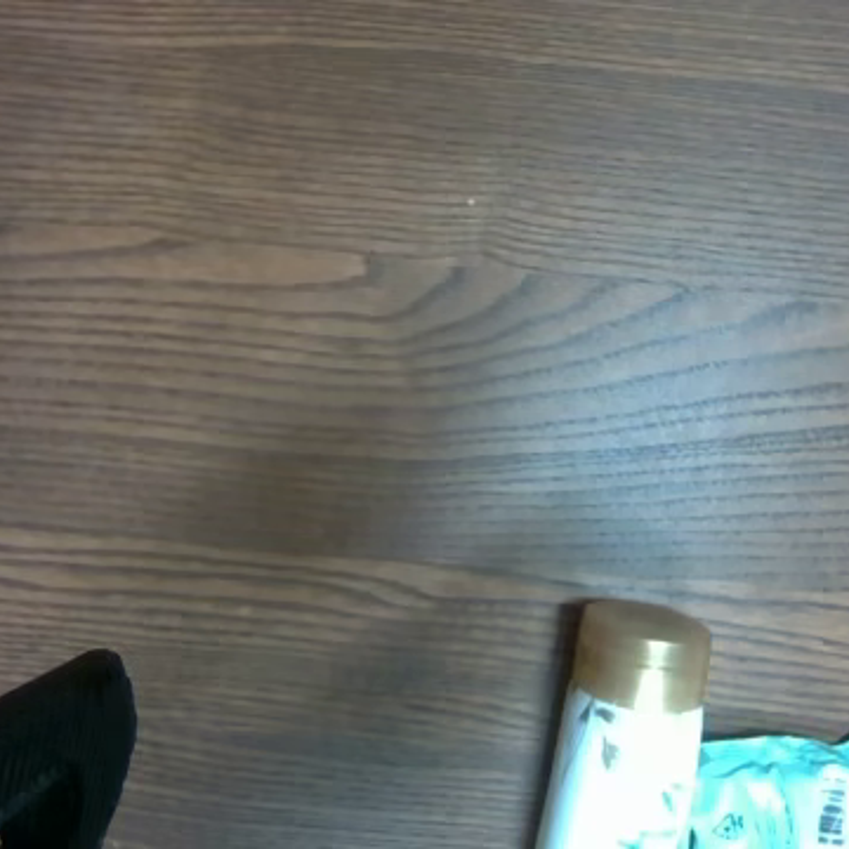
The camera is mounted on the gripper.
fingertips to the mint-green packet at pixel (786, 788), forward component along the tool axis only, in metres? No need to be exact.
0.12 metres
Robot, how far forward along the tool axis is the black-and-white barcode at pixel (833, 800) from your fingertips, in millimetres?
122 millimetres
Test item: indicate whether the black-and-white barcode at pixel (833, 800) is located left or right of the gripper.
Right
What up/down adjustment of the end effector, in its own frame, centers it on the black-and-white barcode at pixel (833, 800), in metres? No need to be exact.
0.18 metres down
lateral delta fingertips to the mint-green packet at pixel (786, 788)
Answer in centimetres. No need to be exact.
10 centimetres right
